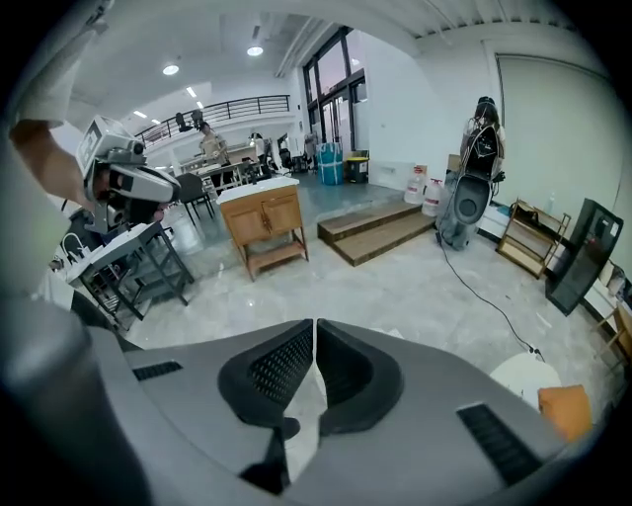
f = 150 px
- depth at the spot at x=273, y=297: 1.13 m
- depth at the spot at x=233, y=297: 1.16 m
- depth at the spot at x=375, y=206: 1.96 m
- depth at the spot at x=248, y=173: 2.27 m
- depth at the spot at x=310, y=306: 1.03 m
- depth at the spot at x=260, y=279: 1.33 m
